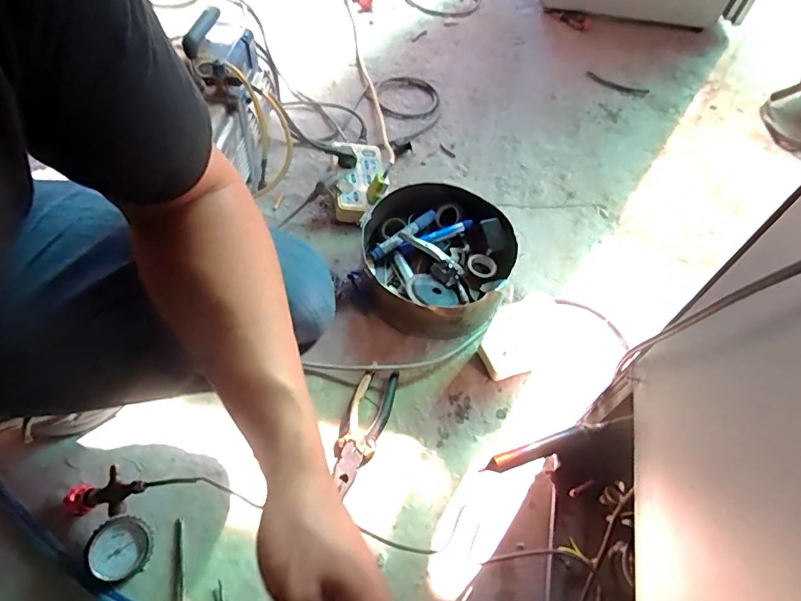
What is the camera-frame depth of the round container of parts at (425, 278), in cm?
76.5
